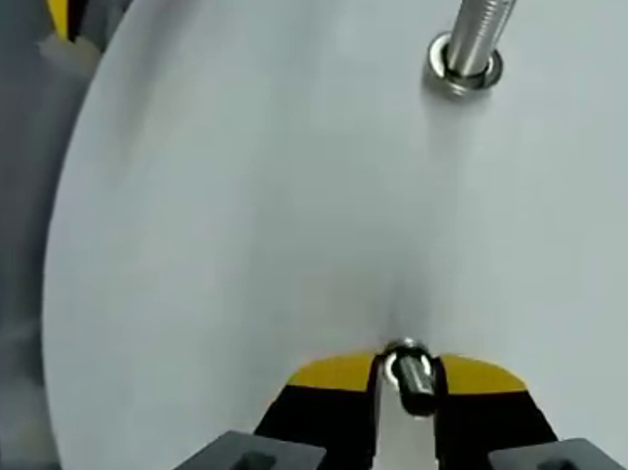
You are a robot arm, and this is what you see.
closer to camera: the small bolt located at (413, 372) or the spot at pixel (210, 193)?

small bolt located at (413, 372)

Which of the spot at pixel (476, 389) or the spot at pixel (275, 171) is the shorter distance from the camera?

spot at pixel (476, 389)

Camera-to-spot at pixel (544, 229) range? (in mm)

137

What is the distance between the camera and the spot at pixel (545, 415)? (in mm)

123

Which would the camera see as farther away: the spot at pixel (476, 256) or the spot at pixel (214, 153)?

spot at pixel (214, 153)

